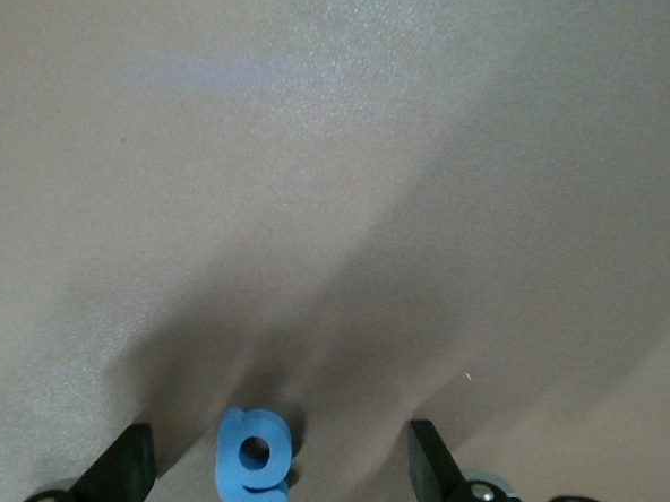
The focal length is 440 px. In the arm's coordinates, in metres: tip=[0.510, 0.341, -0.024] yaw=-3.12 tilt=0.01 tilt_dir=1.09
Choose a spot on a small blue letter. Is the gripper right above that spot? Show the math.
Small blue letter: at (251, 482)
Where the gripper would land: (281, 427)
Gap right in the picture ≈ -0.008 m
Gap up in the picture ≈ -0.006 m
Picture right, in the arm's axes = (cos(yaw), sin(yaw)) = (cos(-3.12), sin(-3.12)) = (-1.000, -0.022)
Picture up, in the arm's axes = (-sin(yaw), cos(yaw)) = (0.022, -1.000)
Move = gap right × picture right + gap up × picture up = -0.008 × (-1.000, -0.022) + (-0.006) × (0.022, -1.000) = (0.008, 0.006) m
Target = tip + move = (0.510, 0.341) + (0.008, 0.006) = (0.518, 0.347) m
Distance to move = √(0.008² + 0.006²) = 0.010 m
Lined up (within 0.02 m)? 0.010 < 0.02, so yes
